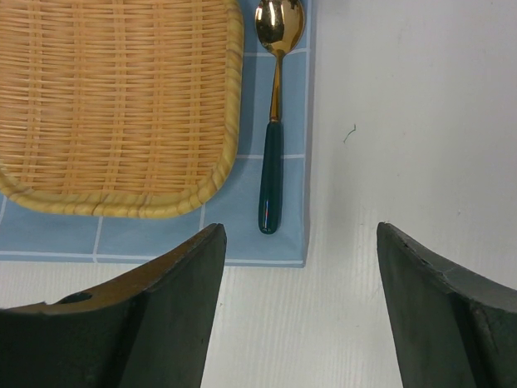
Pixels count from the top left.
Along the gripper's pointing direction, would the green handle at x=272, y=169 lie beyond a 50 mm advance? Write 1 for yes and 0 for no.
1

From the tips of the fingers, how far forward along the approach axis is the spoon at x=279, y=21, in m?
0.181 m

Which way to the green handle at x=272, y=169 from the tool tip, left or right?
left

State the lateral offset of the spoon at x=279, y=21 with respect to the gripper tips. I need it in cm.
left by 1.6 cm

